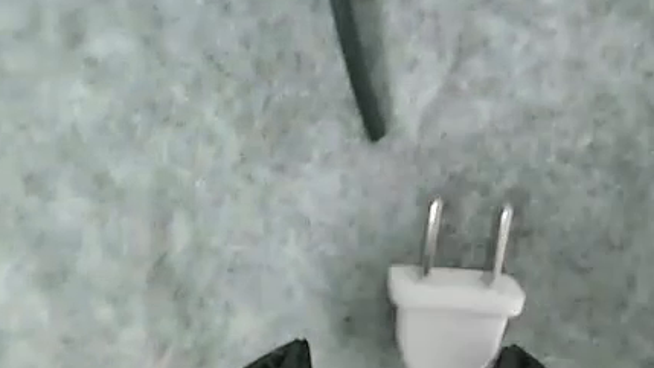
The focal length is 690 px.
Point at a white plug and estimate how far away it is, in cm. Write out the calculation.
Position in the image: (455, 312)
Endpoints: (396, 336), (505, 325)
Size in pixels = √((505 - 396)² + (336 - 325)²) = 110 px
Actual size ≈ 2.2 cm
Depth = focal length × actual size / size in pixels = 690 × 2.2 / 110 = 13.8 cm
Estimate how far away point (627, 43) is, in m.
0.135
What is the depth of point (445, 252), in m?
0.144
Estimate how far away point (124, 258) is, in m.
0.138
